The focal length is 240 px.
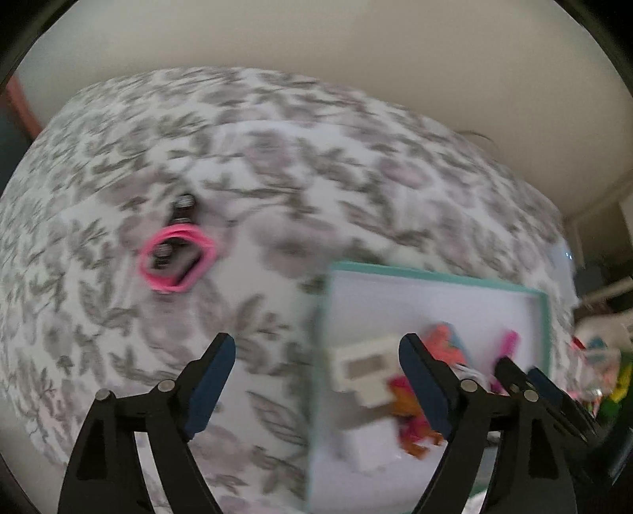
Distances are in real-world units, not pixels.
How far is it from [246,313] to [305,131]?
0.688ft

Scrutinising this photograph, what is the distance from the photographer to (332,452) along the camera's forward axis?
6.22 inches

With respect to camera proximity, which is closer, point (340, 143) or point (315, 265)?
point (315, 265)

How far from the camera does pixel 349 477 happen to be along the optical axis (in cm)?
15.1

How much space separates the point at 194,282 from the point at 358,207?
0.543ft

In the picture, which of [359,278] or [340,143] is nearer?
[359,278]

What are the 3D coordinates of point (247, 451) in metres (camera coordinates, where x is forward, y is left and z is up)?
(0.152, 0.055, -0.146)

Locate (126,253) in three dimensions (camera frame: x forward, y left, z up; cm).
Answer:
(18.4, 18.4, 1.8)

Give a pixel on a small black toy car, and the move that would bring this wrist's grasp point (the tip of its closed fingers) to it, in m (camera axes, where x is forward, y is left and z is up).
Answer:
(178, 257), offset (0.052, 0.116, 0.047)

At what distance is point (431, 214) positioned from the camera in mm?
236

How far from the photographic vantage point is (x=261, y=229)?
203 millimetres

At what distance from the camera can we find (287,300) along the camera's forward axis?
0.635 ft

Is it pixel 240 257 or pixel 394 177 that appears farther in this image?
pixel 394 177

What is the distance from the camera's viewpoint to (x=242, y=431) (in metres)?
0.16

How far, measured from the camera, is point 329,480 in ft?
0.49

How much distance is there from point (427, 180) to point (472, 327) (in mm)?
173

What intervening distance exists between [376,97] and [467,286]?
0.33 meters

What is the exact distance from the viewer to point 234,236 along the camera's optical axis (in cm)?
20.3
